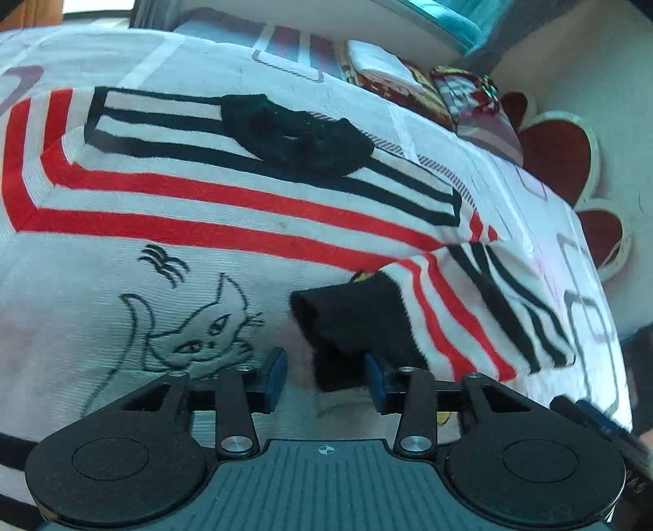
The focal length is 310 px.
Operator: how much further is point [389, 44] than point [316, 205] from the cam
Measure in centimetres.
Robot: 119.3 cm
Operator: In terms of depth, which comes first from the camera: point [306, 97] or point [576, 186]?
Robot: point [306, 97]
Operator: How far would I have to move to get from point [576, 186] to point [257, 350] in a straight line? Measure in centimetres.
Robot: 177.8 cm
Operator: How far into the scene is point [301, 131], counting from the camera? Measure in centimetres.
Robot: 25.6 cm
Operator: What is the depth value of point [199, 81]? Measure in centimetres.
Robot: 23.8 cm
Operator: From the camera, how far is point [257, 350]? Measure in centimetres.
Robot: 15.2 cm
